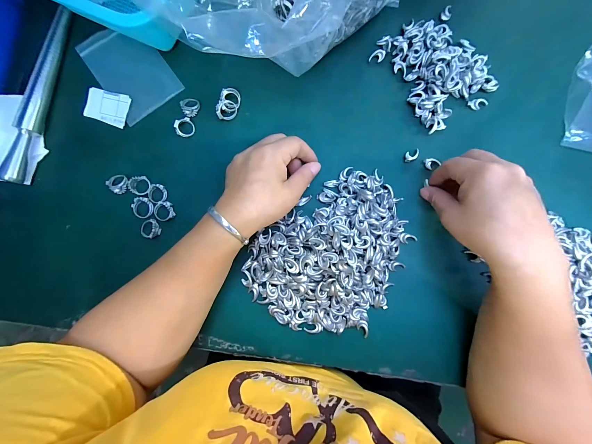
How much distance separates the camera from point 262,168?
0.755 ft

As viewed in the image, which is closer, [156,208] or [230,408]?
[230,408]

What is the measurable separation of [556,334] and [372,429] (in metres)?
0.161

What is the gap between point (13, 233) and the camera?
307mm

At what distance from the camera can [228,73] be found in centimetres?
30.5

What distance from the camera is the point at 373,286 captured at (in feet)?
0.905

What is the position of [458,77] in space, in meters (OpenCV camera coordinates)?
(0.186, -0.166, 0.288)

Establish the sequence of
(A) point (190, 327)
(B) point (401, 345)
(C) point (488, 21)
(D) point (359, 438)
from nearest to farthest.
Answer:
(D) point (359, 438)
(A) point (190, 327)
(B) point (401, 345)
(C) point (488, 21)

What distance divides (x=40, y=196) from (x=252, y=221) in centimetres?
27.8

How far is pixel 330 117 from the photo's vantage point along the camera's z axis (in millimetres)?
302

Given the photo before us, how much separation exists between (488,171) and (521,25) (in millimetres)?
256

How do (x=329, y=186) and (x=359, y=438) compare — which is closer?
(x=359, y=438)

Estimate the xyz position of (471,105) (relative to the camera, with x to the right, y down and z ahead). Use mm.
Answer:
(207, -137, 295)

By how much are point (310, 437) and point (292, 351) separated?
9.9 cm

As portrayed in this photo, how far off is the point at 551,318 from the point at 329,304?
0.587ft

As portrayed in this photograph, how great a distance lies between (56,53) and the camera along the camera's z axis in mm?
299

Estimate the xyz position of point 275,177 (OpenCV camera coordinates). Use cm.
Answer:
(-1.9, -4.2, 23.6)

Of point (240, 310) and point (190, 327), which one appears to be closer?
point (190, 327)

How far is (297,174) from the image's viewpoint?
25.9 centimetres

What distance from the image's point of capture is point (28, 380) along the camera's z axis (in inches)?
6.19

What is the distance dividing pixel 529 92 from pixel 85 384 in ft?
1.693

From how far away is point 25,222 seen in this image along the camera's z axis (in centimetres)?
30.5

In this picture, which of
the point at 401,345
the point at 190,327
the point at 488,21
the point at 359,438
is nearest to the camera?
the point at 359,438
